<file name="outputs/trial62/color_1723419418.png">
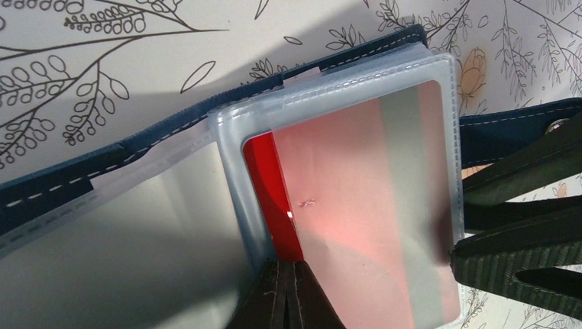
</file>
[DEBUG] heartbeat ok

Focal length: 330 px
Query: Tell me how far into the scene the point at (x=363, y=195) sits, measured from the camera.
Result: Depth: 0.090 m.
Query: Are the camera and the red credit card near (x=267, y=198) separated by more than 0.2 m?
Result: no
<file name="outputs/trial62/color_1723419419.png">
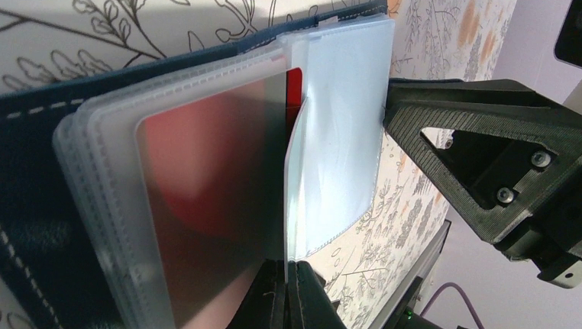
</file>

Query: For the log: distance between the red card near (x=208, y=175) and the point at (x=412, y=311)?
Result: 0.473 m
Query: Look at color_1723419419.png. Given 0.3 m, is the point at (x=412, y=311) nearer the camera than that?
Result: no
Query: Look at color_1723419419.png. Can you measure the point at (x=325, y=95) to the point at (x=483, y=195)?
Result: About 0.098 m.
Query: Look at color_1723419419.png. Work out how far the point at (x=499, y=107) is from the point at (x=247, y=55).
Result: The distance is about 0.116 m.
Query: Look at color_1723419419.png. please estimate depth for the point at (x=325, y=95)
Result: Maybe 0.119 m.
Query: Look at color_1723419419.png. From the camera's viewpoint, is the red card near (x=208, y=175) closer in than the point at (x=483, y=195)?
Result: yes
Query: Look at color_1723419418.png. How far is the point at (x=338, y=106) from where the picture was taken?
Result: Depth: 0.080 m.
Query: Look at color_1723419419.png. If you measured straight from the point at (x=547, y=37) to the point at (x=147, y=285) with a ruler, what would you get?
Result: Roughly 0.697 m.
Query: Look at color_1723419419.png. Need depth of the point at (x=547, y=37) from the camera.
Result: The point at (x=547, y=37) sits about 0.548 m away.
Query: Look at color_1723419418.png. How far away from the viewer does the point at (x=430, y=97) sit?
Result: Looks like 0.086 m.
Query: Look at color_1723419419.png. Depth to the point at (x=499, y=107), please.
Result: About 0.144 m.
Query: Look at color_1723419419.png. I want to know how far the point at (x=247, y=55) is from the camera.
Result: Close to 0.089 m.
